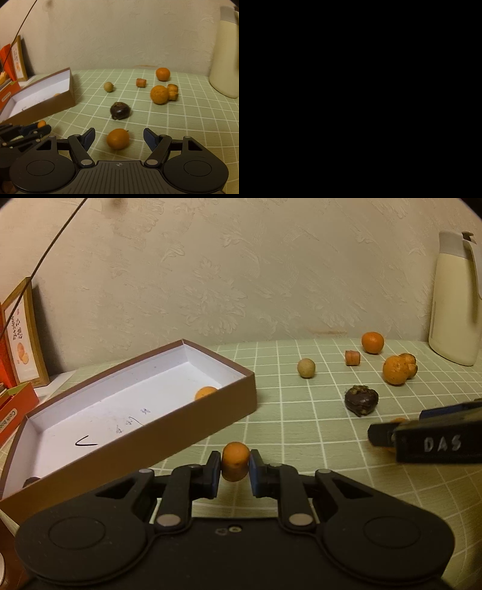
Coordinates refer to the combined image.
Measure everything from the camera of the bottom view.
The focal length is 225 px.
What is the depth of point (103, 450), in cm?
16.0
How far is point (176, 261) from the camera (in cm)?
36.4
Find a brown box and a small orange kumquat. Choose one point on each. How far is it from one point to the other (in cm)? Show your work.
Brown box: at (126, 439), depth ≈ 16.9 cm
Small orange kumquat: at (235, 465), depth ≈ 13.7 cm
Gap in the image plane ≈ 9.1 cm
Depth gap = 16.9 − 13.7 = 3.2 cm
Straight-line distance = √(gap in the image plane² + depth gap²) = √(9.1² + 3.2²) = 9.6 cm
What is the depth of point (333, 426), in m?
0.205
